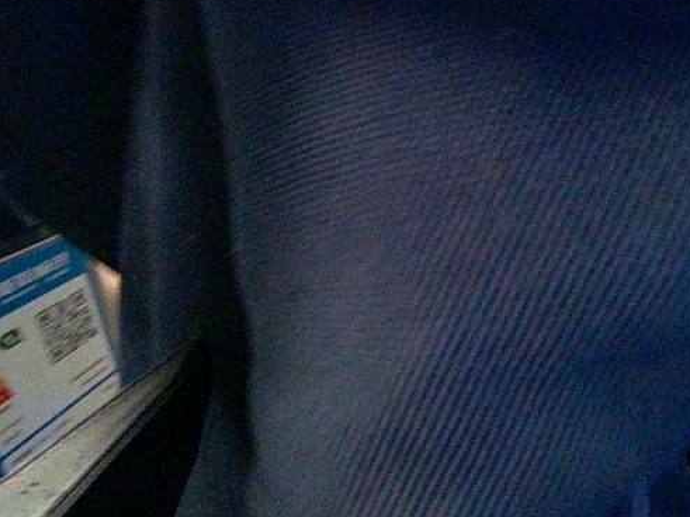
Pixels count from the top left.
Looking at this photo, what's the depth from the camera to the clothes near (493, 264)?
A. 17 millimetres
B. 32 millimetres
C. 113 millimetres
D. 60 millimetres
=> D.
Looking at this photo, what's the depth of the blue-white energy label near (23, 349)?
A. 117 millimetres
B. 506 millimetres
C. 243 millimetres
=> C.
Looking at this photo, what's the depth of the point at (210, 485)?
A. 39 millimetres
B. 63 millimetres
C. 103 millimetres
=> C.
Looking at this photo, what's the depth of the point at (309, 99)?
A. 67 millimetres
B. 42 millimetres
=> A.
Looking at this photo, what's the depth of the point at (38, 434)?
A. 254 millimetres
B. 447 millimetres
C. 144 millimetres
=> A.
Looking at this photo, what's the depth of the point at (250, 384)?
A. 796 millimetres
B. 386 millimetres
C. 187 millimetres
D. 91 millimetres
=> D.
